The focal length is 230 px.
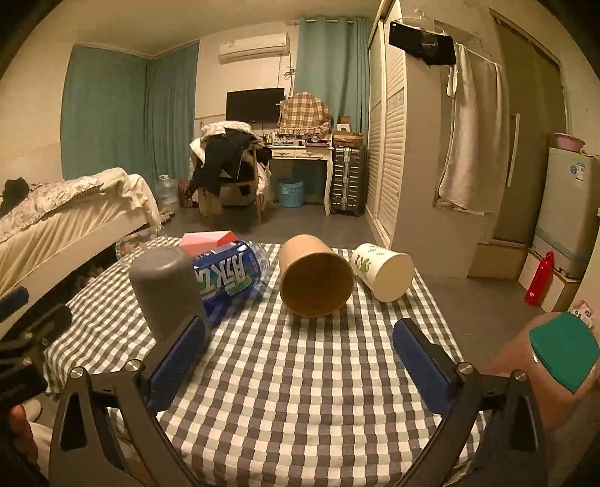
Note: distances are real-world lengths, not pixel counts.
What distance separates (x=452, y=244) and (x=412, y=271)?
1168 mm

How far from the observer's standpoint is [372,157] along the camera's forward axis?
2.117 m

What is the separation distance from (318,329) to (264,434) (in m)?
0.139

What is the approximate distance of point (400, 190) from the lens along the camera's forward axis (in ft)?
3.658

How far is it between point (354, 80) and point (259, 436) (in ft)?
9.637

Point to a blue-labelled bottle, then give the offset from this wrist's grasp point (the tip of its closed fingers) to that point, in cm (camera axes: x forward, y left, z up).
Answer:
(228,275), offset (14.0, 8.7, 0.7)

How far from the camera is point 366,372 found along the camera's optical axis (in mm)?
197

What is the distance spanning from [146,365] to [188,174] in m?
3.435

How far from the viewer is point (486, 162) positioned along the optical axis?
35.62 inches

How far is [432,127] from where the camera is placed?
0.934 meters

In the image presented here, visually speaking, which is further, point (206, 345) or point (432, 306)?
point (432, 306)

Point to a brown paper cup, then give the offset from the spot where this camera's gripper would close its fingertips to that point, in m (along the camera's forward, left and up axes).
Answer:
[315,281], offset (0.195, -0.020, -0.006)

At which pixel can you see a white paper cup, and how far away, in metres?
(386,272), 0.280 metres

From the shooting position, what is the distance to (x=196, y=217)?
2.226 metres

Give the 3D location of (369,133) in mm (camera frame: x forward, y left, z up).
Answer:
(2287, -777, 1329)

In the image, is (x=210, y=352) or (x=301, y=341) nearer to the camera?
(x=210, y=352)

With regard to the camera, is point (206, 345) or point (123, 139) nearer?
point (206, 345)

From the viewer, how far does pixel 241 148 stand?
1479 mm

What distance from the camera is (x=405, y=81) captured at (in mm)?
868

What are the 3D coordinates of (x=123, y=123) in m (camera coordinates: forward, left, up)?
(2.172, 2.506, 1.822)
